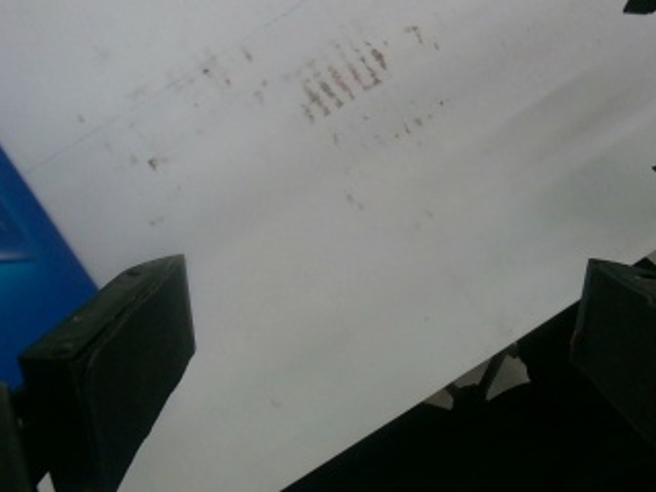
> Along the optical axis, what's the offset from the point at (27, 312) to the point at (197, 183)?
8.2 centimetres.
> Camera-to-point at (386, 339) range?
33.9 centimetres.
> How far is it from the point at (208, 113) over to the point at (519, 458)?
43.0 centimetres.
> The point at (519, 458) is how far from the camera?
43.8 centimetres.
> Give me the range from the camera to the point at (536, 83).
33.5 centimetres.
